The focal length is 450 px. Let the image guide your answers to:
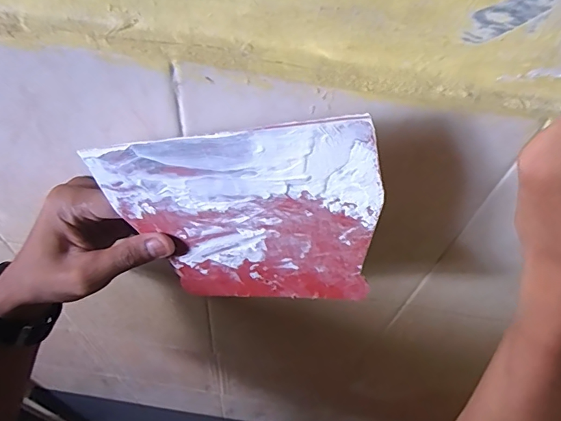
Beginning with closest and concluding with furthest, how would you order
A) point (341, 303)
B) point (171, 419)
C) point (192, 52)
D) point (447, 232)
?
point (192, 52), point (447, 232), point (341, 303), point (171, 419)

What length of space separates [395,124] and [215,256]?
146mm

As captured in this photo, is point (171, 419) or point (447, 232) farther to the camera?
point (171, 419)

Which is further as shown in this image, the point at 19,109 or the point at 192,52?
the point at 19,109

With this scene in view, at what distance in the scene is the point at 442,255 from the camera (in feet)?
1.17

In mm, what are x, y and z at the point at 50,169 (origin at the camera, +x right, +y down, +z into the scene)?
(-171, -30, 333)

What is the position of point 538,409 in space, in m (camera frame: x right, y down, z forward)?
(0.126, 0.098, 0.220)

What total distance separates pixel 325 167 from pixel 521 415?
158mm

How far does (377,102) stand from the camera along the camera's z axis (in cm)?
23.8

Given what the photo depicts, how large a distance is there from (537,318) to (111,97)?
10.18 inches

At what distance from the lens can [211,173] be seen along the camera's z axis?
258 millimetres

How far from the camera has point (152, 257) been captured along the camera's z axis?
0.31 m

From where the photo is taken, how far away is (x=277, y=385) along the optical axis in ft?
2.50

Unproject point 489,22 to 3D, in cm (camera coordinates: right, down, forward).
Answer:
(9.6, -8.7, 20.6)

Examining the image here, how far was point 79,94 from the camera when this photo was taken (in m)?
0.27

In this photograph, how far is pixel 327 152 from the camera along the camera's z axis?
0.23 meters

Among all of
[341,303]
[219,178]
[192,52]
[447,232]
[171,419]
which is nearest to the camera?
[192,52]

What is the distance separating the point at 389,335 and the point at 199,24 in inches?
15.95

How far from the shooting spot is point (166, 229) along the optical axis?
30.1cm

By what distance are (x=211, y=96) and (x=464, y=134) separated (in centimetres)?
14.3

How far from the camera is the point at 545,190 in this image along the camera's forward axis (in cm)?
18.7

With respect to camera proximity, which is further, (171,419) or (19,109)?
(171,419)

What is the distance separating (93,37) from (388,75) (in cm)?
15.6
